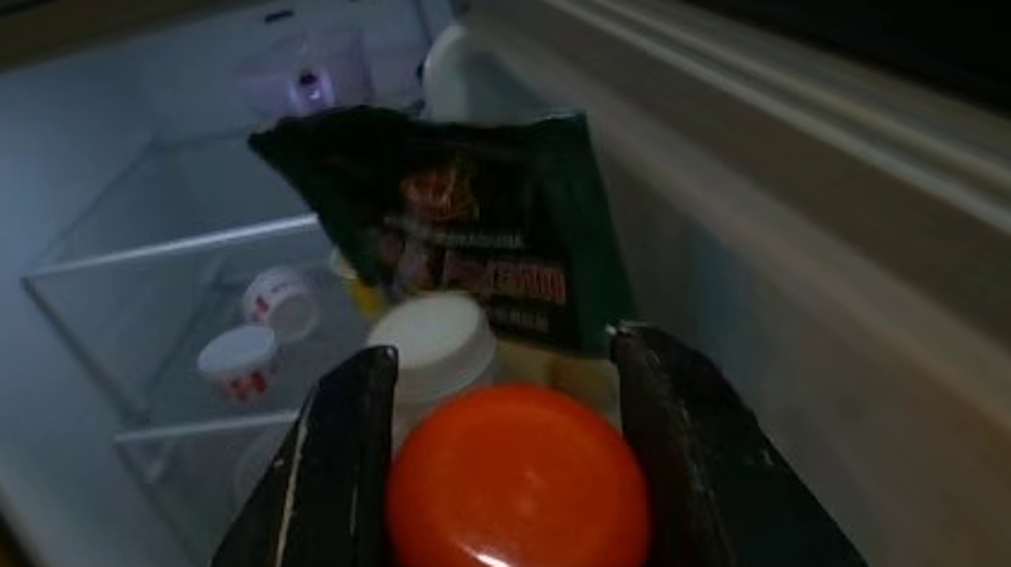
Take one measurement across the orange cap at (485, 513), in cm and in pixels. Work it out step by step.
True size ≈ 2.2 cm
Endpoints: (387, 513), (647, 513)
Apparent size = 647 - 387 = 260 px
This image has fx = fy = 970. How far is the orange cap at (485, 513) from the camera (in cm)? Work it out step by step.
Depth = focal length × true size / apparent size = 970 × 2.2 / 260 = 8.2 cm
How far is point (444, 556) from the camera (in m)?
0.078
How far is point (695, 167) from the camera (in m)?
0.221
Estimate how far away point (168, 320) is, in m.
0.814
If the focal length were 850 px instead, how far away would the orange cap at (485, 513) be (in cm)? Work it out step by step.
Depth = focal length × true size / apparent size = 850 × 2.2 / 260 = 7.2 cm
